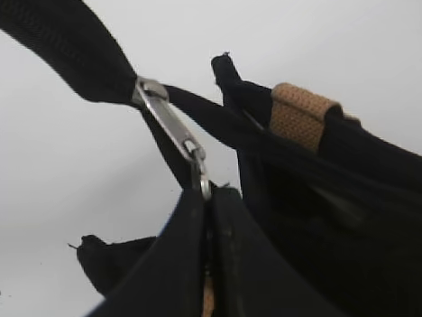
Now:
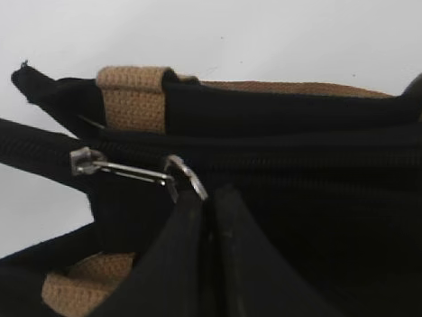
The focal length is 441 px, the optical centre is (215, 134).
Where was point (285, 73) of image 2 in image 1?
[409, 147]
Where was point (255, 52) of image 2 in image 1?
[378, 120]
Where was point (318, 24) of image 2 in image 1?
out of view
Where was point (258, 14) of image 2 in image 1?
[386, 85]
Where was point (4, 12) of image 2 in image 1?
[135, 37]
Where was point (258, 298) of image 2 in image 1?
on the gripper
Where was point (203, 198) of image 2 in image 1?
on the gripper
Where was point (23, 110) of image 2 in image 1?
[132, 127]
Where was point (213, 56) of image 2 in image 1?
hidden
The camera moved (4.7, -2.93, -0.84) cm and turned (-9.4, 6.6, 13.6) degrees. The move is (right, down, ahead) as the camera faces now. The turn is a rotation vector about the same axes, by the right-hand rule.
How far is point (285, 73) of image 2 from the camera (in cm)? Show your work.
Match in image 1: (409, 147)
Lens distortion: small
Corrected for the turn = (409, 147) rotated by (9.4, -6.6, -13.6) degrees = (343, 37)
Parallax in x = 343 − 285 = 58 px
Pixels from centre = 343 − 215 = 128 px
Depth = (focal length × move right − pixels from centre × move ahead) ÷ parallax = (441 × 4.7 − 128 × (-0.84)) ÷ 58 = (2072.7 − (-107.52)) ÷ 58 = 2180.22 ÷ 58 = 37.6 cm
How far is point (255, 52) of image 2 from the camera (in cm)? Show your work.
Match in image 1: (378, 120)
Lens distortion: small
Corrected for the turn = (378, 120) rotated by (9.4, -6.6, -13.6) degrees = (310, 17)
Parallax in x = 310 − 255 = 55 px
Pixels from centre = 310 − 215 = 95 px
Depth = (focal length × move right − pixels from centre × move ahead) ÷ parallax = (441 × 4.7 − 95 × (-0.84)) ÷ 55 = (2072.7 − (-79.8)) ÷ 55 = 2152.5 ÷ 55 = 39.1 cm
